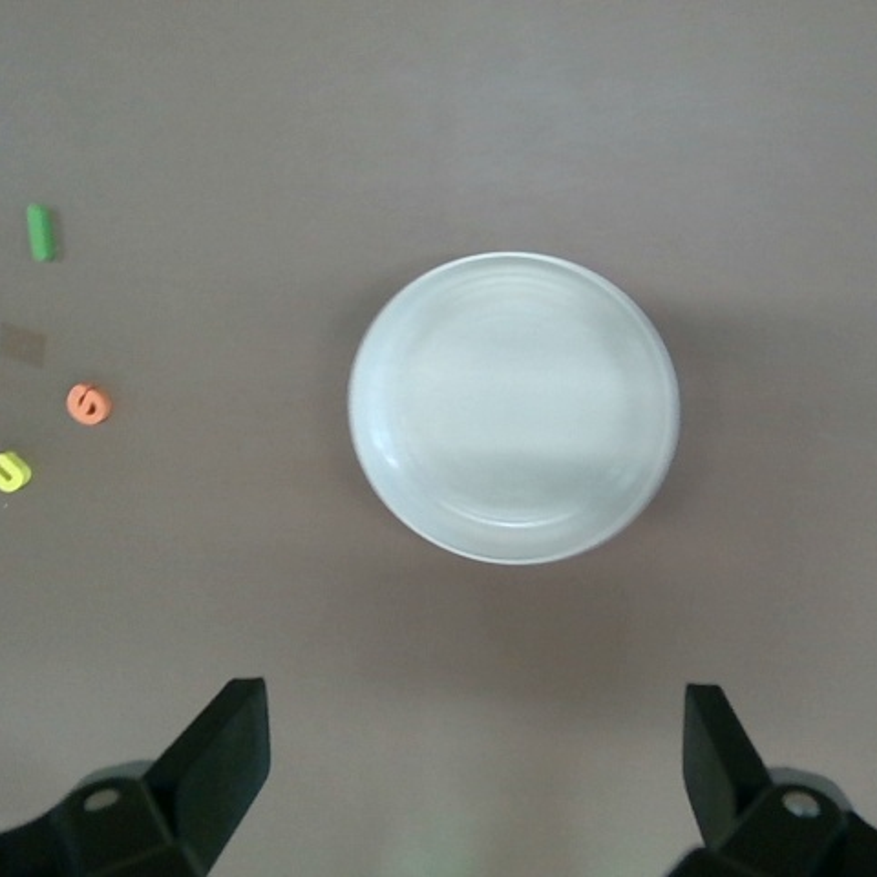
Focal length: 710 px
**Question:** How far does the TCP still need to travel forward to reach the level of the round raised-rim plate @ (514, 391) in mm?
**Answer:** The axial distance from the jaws to the round raised-rim plate is 293 millimetres.

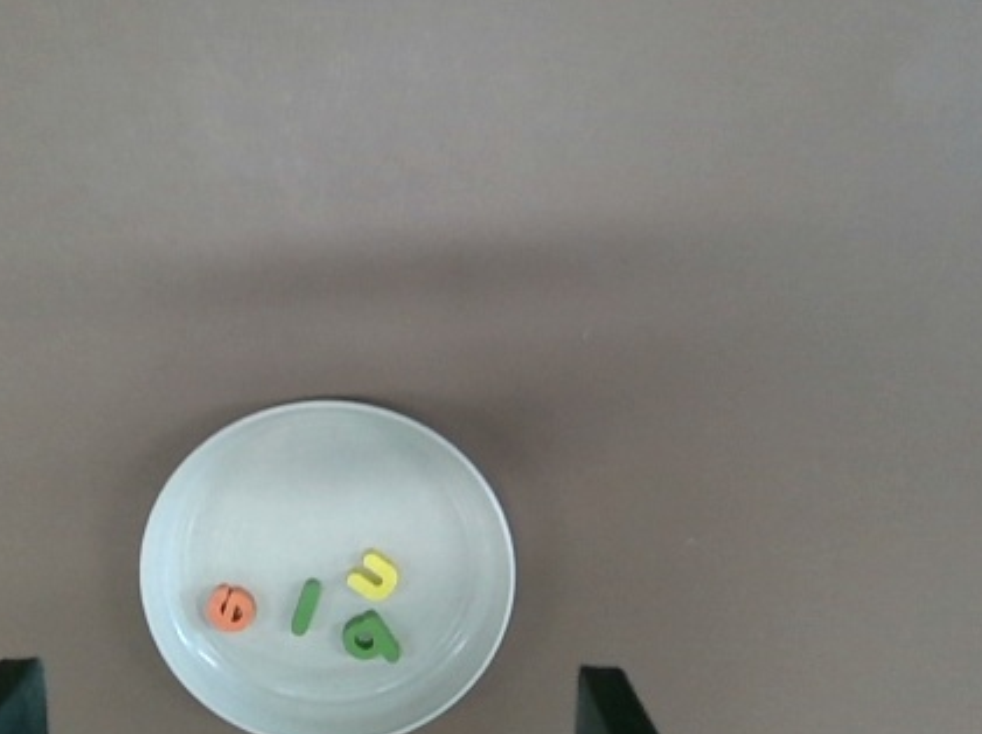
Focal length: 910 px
**Question:** How far does the TCP still need to travel forward to reach the level of the round raised-rim plate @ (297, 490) in mm?
**Answer:** The axial distance from the jaws to the round raised-rim plate is 323 millimetres.

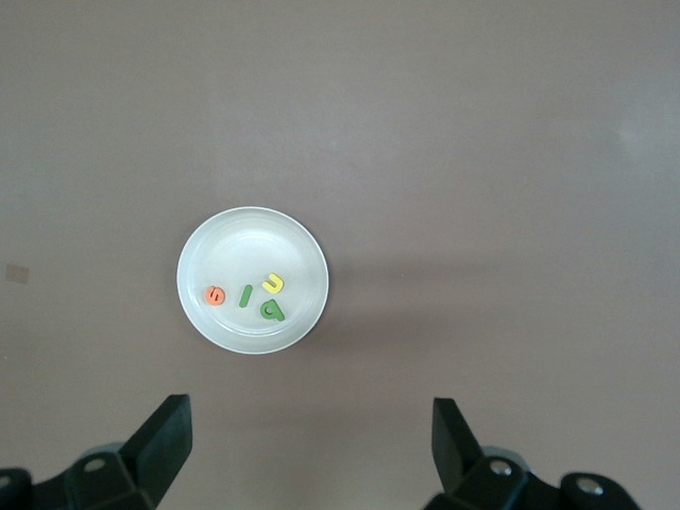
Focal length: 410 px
**Question:** How far does the TCP still need to travel forward to reach the level of the round raised-rim plate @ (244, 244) in mm?
**Answer:** The axial distance from the jaws to the round raised-rim plate is 398 millimetres.

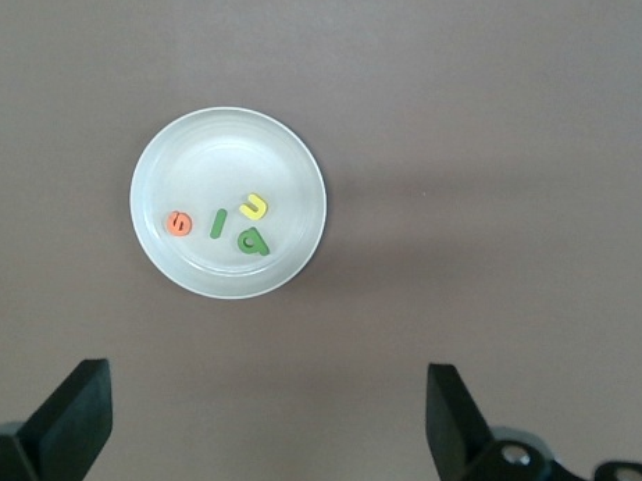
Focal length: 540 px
**Question:** How far does the TCP still need to travel forward to reach the level of the round raised-rim plate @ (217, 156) in mm?
**Answer:** The axial distance from the jaws to the round raised-rim plate is 400 millimetres.

